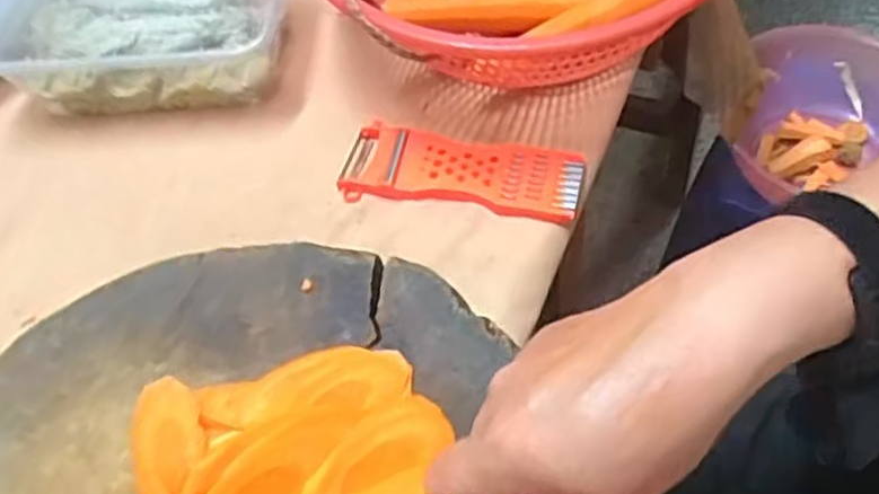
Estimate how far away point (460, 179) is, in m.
0.557
